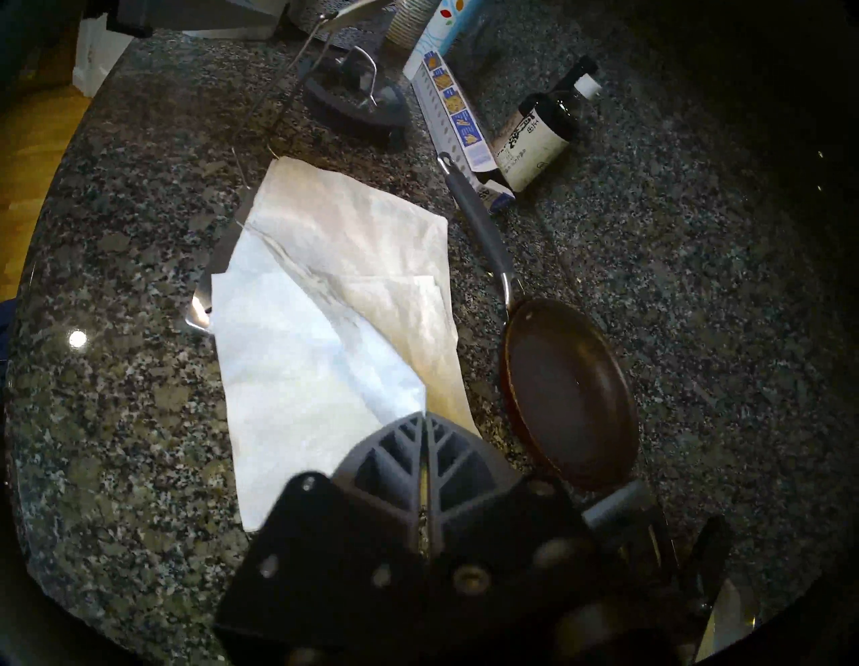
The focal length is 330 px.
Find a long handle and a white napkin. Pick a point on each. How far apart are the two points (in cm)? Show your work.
Long handle: at (469, 202), depth ≈ 33.5 cm
White napkin: at (350, 276), depth ≈ 24.3 cm
Gap across the image ≈ 13.9 cm
Depth gap = 33.5 − 24.3 = 9.2 cm
Straight-line distance = √(gap across the image² + depth gap²) = √(13.9² + 9.2²) = 16.7 cm
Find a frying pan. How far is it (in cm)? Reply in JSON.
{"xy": [571, 406], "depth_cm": 35.3}
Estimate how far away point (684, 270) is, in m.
0.361
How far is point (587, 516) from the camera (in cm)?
30.6
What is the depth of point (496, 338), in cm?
35.9
